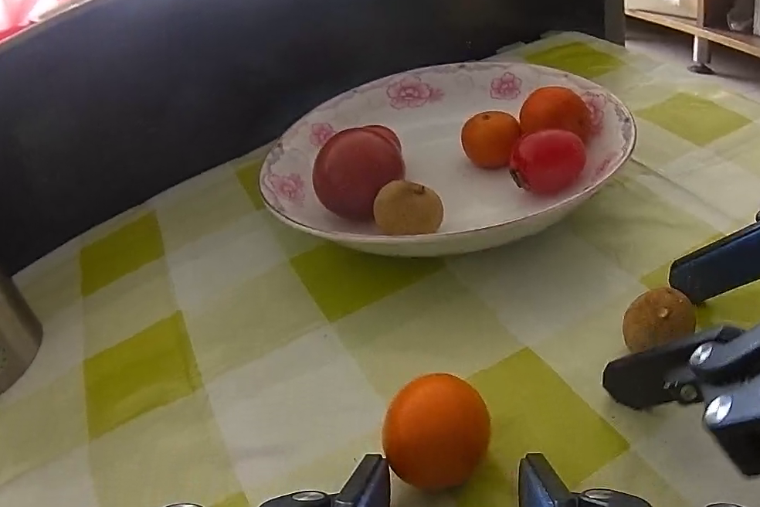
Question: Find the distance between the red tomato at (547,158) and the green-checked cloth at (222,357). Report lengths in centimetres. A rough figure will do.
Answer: 16 cm

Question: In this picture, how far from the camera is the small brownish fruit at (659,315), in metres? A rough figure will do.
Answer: 0.18 m

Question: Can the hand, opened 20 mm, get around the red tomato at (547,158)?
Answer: nope

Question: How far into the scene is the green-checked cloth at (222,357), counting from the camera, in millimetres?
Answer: 223 mm

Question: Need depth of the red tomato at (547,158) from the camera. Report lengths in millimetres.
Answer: 247 mm

